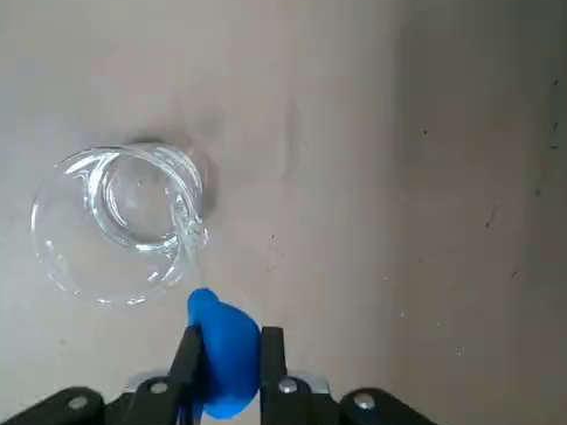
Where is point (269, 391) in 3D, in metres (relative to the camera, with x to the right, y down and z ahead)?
(-0.003, 0.042, 0.109)

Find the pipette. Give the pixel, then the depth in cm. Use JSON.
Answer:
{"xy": [222, 356], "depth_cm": 13.8}

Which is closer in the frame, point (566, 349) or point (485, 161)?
point (485, 161)

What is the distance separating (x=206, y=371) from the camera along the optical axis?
13.9 cm

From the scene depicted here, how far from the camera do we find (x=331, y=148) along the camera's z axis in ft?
1.241

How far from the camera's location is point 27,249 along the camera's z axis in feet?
1.182

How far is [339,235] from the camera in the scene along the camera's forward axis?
1.294 ft

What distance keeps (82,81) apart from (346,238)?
9.90 inches

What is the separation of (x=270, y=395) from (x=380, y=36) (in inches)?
12.93

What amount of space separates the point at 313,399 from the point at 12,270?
1.126ft

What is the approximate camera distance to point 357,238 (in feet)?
1.304

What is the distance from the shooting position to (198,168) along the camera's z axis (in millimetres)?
366

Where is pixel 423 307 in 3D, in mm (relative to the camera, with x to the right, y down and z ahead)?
(126, 86, 419)

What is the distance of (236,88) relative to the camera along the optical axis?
358 millimetres

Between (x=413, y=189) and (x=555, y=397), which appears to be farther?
(x=555, y=397)

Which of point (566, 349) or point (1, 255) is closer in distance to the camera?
point (1, 255)

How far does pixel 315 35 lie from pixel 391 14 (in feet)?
0.213

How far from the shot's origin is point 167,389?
0.358 ft
